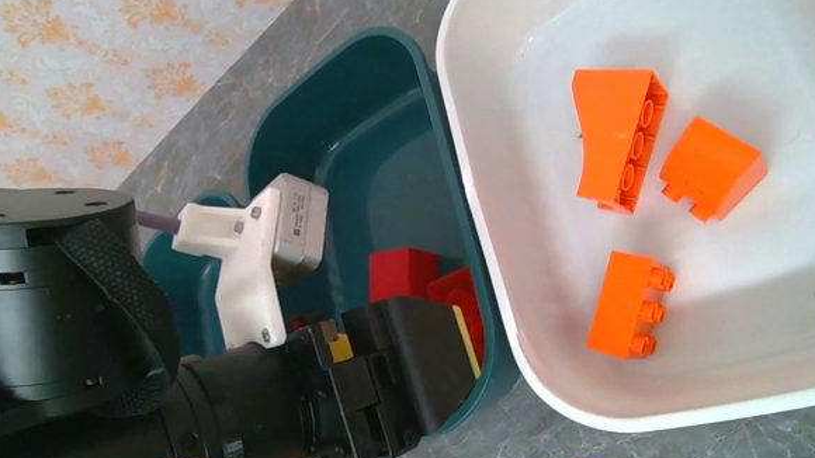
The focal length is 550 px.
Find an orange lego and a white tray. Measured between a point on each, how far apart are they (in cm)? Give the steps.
Orange lego: pixel (621, 103), depth ≈ 26.0 cm
White tray: pixel (731, 25), depth ≈ 26.1 cm
Difference across the image ≈ 6.5 cm
Depth difference = 26.1 - 26.0 = 0.1 cm
Straight-line distance = sqrt(difference across the image^2 + depth difference^2) = sqrt(6.5^2 + 0.1^2) = 6.5 cm
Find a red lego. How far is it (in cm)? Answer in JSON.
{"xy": [399, 271], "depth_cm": 33.6}
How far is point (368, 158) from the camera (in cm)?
40.5
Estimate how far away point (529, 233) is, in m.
0.295
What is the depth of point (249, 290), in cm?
23.7
